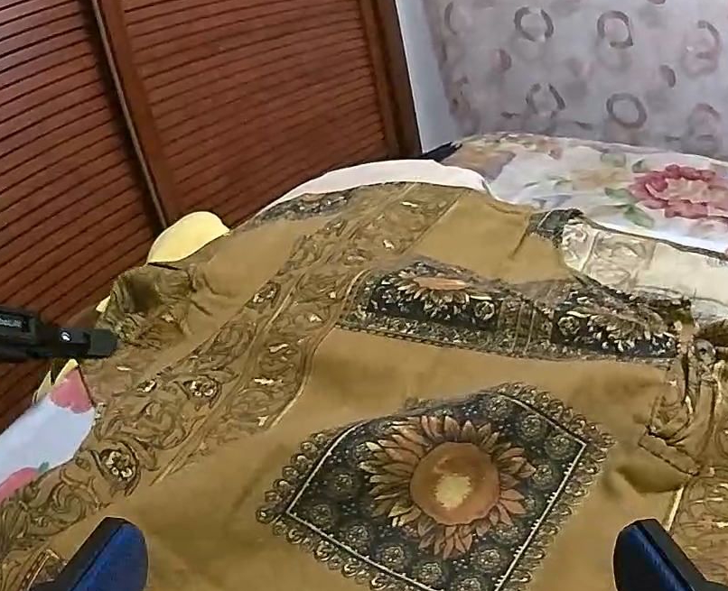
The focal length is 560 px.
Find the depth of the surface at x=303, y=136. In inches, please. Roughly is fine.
48 inches or so.
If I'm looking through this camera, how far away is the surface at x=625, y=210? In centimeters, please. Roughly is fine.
Estimated at 111 centimeters.
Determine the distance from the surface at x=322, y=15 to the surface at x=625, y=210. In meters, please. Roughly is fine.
About 0.80 meters, straight-line.
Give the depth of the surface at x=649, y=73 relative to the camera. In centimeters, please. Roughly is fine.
176 centimeters or so.
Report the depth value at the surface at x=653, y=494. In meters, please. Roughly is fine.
The camera is 0.23 meters from the surface at x=653, y=494.
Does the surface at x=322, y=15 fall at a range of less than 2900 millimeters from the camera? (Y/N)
Y
